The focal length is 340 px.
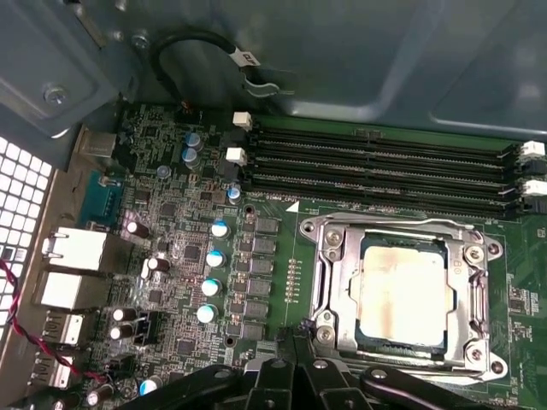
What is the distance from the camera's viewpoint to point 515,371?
6.23 inches

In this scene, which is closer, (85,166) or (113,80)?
(113,80)

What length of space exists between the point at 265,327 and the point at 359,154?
103mm

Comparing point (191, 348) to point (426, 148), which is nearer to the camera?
point (191, 348)

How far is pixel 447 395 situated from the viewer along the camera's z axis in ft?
0.294

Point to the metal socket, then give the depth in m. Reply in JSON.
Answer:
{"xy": [342, 283], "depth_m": 0.165}

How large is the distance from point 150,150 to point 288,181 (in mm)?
80

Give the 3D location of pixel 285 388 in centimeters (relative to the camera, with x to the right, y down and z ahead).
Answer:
(0.3, 4.8, 9.1)

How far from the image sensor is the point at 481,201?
17.7 cm

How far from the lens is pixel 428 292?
0.527ft

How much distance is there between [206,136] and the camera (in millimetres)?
193

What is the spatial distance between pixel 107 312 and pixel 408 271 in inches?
5.94

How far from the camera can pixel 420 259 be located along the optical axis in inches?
6.48

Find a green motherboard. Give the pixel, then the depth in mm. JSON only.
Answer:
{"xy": [172, 257], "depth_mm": 176}

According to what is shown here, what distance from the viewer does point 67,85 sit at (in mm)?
125

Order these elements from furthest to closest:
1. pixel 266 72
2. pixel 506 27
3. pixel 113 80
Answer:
pixel 266 72 → pixel 113 80 → pixel 506 27

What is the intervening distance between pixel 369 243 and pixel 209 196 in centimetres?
8.7

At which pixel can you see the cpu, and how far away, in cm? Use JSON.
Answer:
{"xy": [401, 295], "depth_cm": 16.1}

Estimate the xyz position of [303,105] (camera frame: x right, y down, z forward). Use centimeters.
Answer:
(1.8, -5.8, 19.0)

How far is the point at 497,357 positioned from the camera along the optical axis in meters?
0.159
